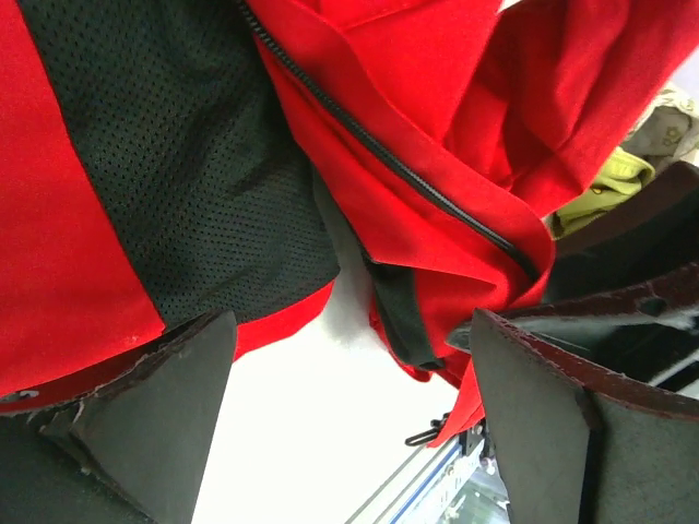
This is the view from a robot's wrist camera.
For the dark zipper, what's the left/right correction for the gripper?
4 mm left.
What's the remaining forward stroke to the dark zipper?
46 mm.
